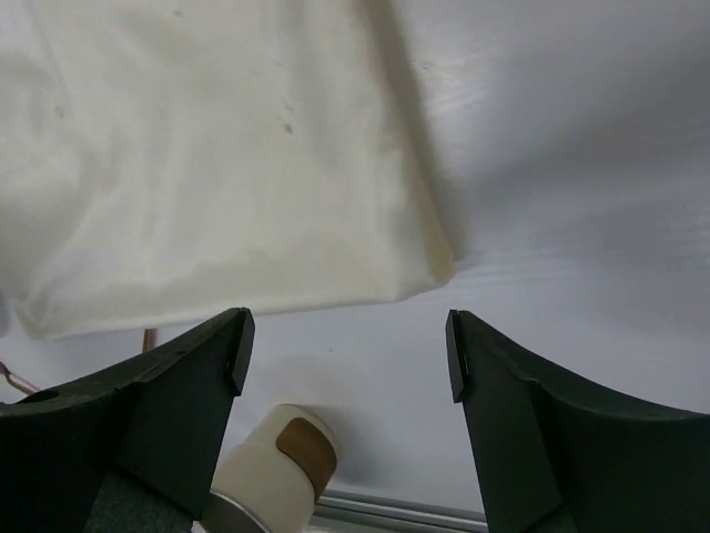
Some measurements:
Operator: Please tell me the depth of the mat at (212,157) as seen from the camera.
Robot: 244 mm
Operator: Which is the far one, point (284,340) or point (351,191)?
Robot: point (284,340)
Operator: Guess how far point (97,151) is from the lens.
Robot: 278 mm
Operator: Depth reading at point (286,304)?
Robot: 273 mm
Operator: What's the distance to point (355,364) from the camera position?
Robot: 273 mm
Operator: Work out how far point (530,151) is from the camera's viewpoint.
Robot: 172 mm
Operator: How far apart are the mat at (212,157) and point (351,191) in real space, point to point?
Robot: 88 mm
